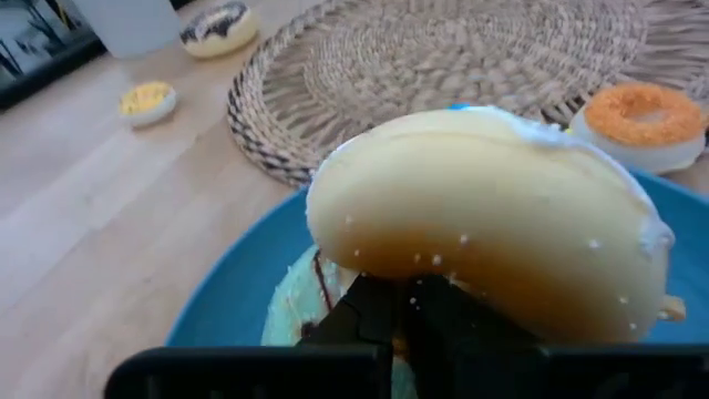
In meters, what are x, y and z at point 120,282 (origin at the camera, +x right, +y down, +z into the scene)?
(-0.122, 0.040, 0.183)

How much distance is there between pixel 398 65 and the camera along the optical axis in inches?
9.99

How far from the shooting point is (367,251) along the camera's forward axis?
0.286ft

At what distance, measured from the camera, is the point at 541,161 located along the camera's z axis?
3.04 inches

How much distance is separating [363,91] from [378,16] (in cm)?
11.5

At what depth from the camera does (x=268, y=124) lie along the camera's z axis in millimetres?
238

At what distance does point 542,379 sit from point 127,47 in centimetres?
49.7

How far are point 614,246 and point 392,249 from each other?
0.153ft

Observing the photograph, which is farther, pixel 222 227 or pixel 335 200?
pixel 222 227

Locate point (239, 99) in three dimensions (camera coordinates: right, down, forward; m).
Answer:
(-0.088, -0.078, 0.267)

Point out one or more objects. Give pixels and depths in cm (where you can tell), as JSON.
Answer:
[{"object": "blue plate", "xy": [239, 282], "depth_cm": 15.2}, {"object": "mint donut", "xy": [290, 316]}]

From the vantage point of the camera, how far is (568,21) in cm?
24.8

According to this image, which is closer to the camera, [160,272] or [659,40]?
[160,272]

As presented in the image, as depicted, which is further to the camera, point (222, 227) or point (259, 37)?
point (259, 37)

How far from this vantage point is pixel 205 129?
0.260m

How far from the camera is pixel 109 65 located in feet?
1.237

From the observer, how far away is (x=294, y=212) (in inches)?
6.54

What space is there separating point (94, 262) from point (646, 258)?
0.240m
